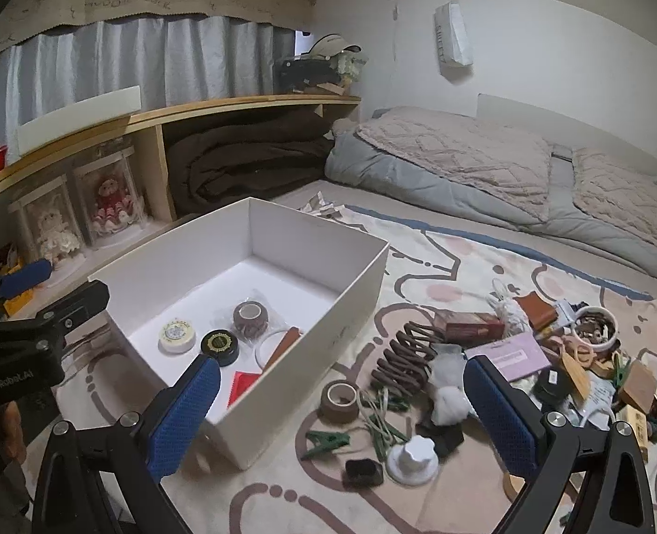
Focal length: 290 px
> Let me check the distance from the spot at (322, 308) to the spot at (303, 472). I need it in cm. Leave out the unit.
24.8
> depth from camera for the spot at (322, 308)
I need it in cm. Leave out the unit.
43.0
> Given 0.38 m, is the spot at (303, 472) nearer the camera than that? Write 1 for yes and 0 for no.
1
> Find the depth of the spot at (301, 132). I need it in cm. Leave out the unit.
83.7
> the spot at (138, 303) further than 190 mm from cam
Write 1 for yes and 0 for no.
1
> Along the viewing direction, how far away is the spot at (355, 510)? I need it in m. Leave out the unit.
0.184
